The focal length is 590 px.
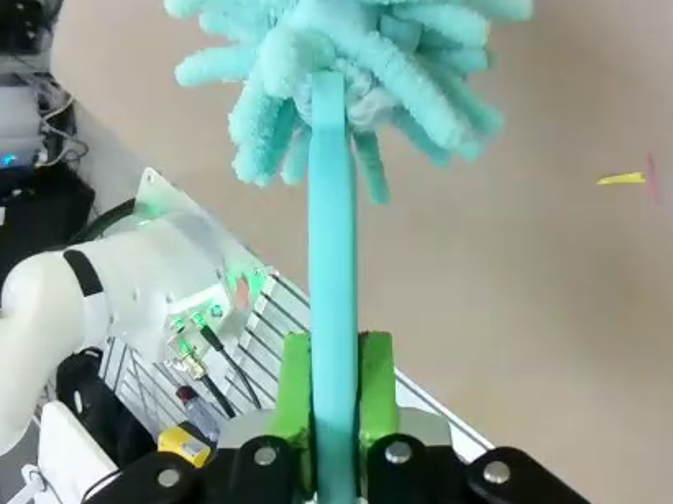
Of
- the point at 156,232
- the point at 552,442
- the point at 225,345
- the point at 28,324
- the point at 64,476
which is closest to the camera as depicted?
the point at 552,442

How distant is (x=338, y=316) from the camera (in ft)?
0.413

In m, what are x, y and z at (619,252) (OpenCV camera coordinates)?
(0.176, 0.002, 0.343)

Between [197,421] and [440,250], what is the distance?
0.534m

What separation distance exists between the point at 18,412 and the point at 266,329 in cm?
31.0

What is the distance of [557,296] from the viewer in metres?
0.372

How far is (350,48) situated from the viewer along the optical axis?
11.5 centimetres

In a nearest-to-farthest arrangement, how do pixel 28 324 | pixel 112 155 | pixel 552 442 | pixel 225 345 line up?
pixel 552 442 < pixel 28 324 < pixel 225 345 < pixel 112 155

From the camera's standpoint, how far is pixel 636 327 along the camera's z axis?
0.346 meters

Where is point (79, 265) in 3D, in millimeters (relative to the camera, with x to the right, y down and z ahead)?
(-265, 16, 576)

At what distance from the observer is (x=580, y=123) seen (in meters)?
0.340

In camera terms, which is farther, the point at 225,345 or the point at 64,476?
the point at 64,476

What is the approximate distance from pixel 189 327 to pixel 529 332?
431 mm

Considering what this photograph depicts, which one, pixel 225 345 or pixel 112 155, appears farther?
pixel 112 155

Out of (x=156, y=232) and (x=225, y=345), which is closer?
(x=156, y=232)

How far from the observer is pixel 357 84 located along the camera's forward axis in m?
0.119

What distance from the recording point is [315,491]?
129 millimetres

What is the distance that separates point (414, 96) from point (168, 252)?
592mm

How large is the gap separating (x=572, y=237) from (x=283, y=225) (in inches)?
9.05

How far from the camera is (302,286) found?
485 millimetres

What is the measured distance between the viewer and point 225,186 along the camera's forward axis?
50.7 centimetres

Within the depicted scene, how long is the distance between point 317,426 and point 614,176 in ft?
0.933

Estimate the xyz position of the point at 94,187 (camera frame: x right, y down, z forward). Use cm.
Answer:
(-87.9, -22.5, 203.0)
